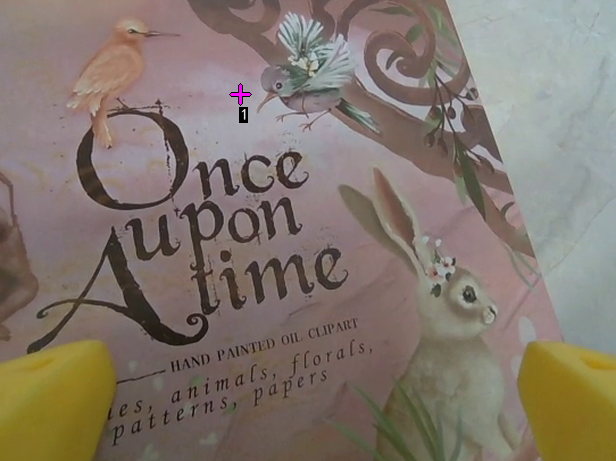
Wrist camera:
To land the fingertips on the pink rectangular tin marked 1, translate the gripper 0.8 inches left, 1.8 inches up and 2.1 inches forward.
